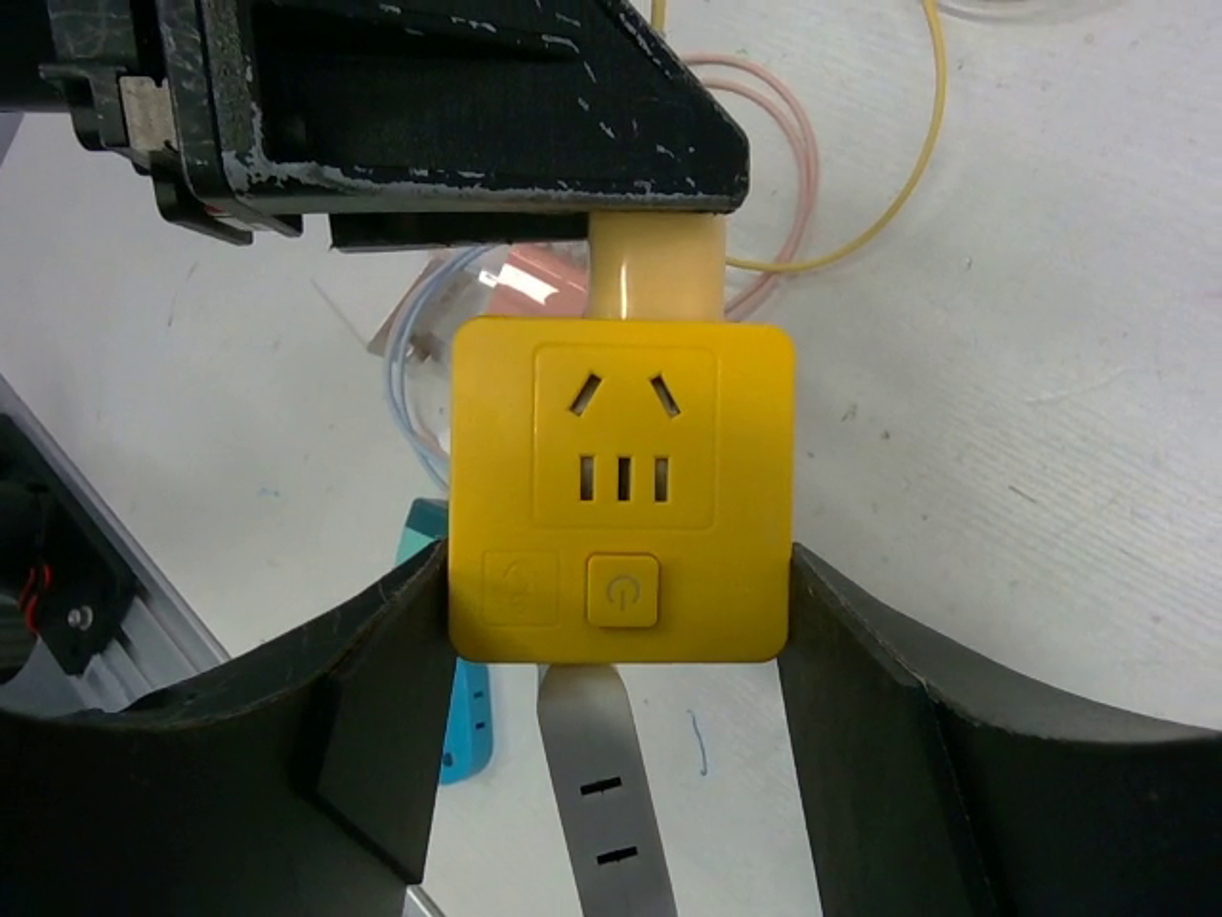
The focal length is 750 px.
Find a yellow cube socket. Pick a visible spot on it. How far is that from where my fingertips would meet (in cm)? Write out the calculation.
Where the fingertips would meet: at (619, 561), depth ~ 14.9 cm
Yellow cube socket: at (621, 472), depth ~ 12.6 cm
Ahead = object depth - fingertip depth = 12.6 - 14.9 = -2.3 cm
Right of the fingertips ~ 0.1 cm
Down from the fingertips ~ -1.7 cm
Distance = sqrt(ahead**2 + right**2 + down**2) = sqrt((-2.3)**2 + 0.1**2 + (-1.7)**2) = 2.9 cm
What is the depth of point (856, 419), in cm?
27.1
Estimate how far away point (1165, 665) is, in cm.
22.4
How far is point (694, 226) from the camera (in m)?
0.134
